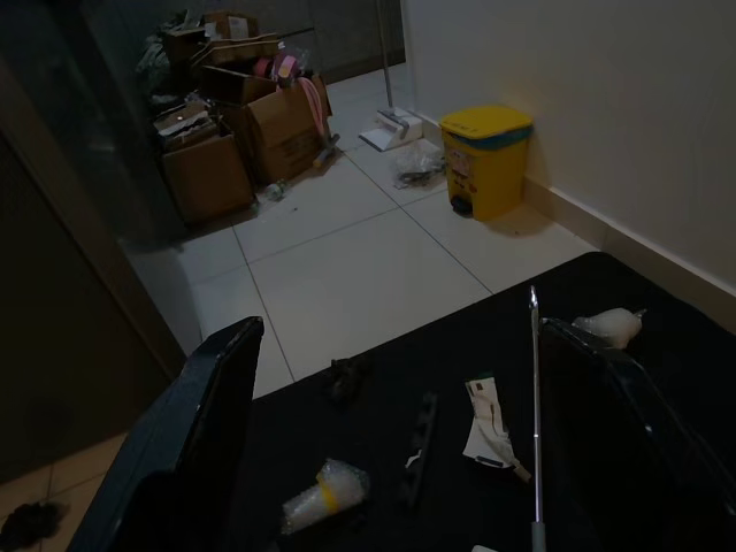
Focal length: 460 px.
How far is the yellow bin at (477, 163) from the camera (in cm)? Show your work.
Real size ≈ 22.3 cm
Edges: (447, 167), (524, 158)
Apparent size = √((524 − 447)² + (167 − 158)²) = 78 px
Depth = focal length × real size / apparent size = 460 × 22.3 / 78 = 131.5 cm
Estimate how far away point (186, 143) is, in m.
1.444
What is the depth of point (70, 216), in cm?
70.1
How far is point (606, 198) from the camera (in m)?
1.135
